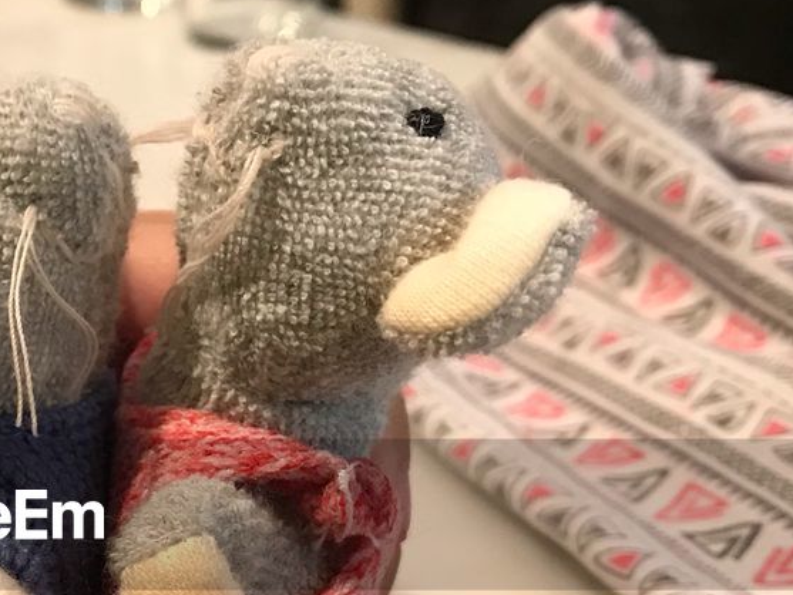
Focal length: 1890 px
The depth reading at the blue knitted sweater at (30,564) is 0.228 meters.
